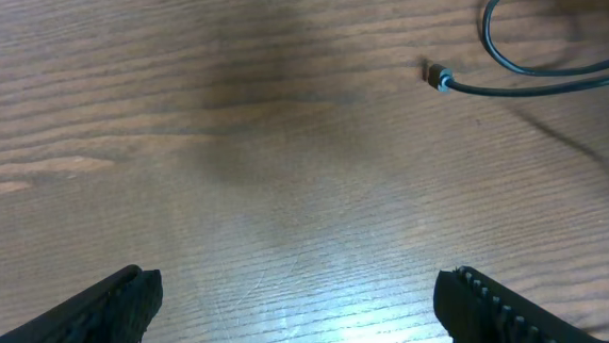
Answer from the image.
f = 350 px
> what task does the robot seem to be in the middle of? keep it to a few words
maybe handling a cable, but it's not clear
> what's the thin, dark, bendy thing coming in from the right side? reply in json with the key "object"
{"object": "cable"}
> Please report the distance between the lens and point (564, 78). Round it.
Approximately 25 centimetres
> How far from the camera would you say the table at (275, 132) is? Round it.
Approximately 24 centimetres
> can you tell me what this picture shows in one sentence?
a brown wood-grain surface seen from above, with a dark cable and its connector at the upper right and two black gripper fingers poking in at the bottom corners.
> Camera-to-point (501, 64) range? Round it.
Approximately 25 centimetres
